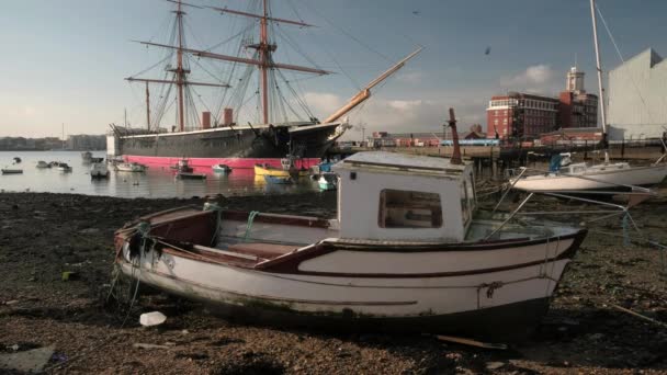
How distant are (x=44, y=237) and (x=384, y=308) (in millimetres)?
12009

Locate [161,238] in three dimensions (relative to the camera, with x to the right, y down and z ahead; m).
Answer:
(-2.94, 0.87, 7.75)

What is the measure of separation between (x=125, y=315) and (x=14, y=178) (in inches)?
2319

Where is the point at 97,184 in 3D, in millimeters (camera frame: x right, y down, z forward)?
(-23213, -269, 44375)

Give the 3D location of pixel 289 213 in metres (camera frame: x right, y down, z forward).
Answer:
(-2.10, 1.22, 21.41)

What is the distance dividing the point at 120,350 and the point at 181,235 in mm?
3352

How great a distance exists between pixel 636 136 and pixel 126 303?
2371 inches

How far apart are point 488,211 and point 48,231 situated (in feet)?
44.8

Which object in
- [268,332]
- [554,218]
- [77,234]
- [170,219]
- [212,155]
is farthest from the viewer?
[212,155]

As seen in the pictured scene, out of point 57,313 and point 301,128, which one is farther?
point 301,128

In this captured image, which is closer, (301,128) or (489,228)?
(489,228)

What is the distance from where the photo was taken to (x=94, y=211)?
812 inches

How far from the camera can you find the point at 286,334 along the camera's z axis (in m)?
6.73

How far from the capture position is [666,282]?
9.09m

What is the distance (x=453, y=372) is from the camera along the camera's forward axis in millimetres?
5445

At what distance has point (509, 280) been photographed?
6230 mm

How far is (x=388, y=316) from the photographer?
6332 mm

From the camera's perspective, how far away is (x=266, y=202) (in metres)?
26.5

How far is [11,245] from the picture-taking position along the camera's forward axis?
12445 millimetres

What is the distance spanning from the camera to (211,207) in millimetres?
9812

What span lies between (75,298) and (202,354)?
3.61 meters

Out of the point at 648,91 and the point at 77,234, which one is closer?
the point at 77,234

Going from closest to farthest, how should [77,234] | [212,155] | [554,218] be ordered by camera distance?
1. [77,234]
2. [554,218]
3. [212,155]
